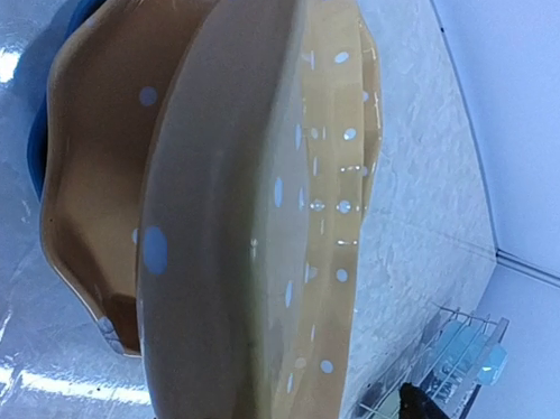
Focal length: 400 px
Identify whichever of the spot at x=194, y=255 and the spot at x=427, y=233 lies farther from the camera. spot at x=427, y=233
Identify whichever of the spot at x=82, y=259 and the spot at x=85, y=417 lies farther from the camera. spot at x=85, y=417
Identify whichever of the spot at x=61, y=65 and the spot at x=402, y=122 lies farther from the camera. spot at x=402, y=122
How far would I have to move to get from the spot at x=85, y=417 to the spot at x=402, y=122 in a straight line? [cm] Roughly is fine. 32
How far away from the viewer does the spot at x=61, y=76 sit? [cm] Roughly is fine. 9
The spot at x=61, y=76 from the spot at x=194, y=255, distance? [cm] Roughly is fine. 7
